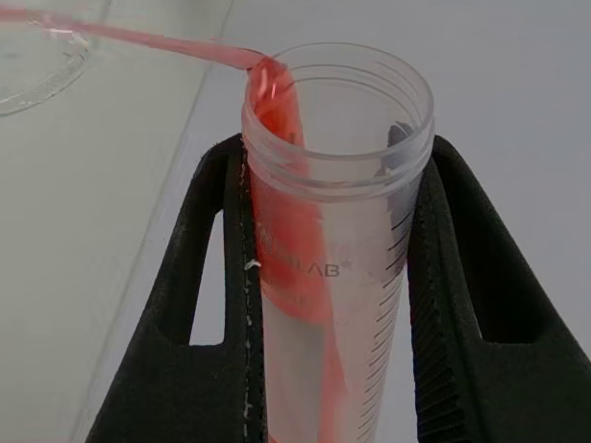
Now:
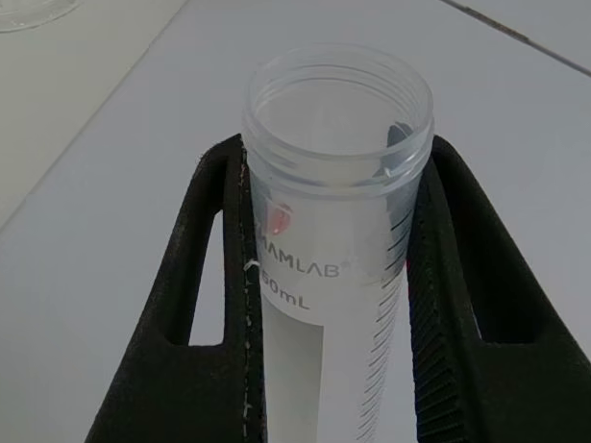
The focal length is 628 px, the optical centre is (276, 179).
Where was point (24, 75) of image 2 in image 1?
[74, 188]
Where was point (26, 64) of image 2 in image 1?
[73, 178]
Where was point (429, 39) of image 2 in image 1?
[442, 24]
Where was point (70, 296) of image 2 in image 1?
hidden
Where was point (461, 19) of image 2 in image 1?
out of view
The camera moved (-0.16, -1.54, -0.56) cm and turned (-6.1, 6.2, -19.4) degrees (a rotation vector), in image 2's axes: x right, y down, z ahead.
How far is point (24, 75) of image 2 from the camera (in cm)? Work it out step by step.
Match in image 1: (74, 188)
Lens distortion: small
Without the rotation = (74, 188) rotated by (6.1, -6.2, 19.4) degrees = (15, 38)
Disparity in y = 38 - 75 = -37 px
Pixels from centre = 38 - 179 = -141 px
Depth = (focal length * move down - pixels from centre * move ahead) / disparity = (628 * (-1.54) - (-141) * (-0.56)) / (-37) = (-967.12 - 78.96) / (-37) = -1046.08 / (-37) = 28.3 cm
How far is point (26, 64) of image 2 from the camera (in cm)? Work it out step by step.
Match in image 1: (73, 178)
Lens distortion: small
Without the rotation = (73, 178) rotated by (6.1, -6.2, 19.4) degrees = (17, 28)
Disparity in y = 28 - 64 = -36 px
Pixels from centre = 28 - 179 = -151 px
Depth = (focal length * move down - pixels from centre * move ahead) / disparity = (628 * (-1.54) - (-151) * (-0.56)) / (-36) = (-967.12 - 84.56) / (-36) = -1051.68 / (-36) = 29.2 cm
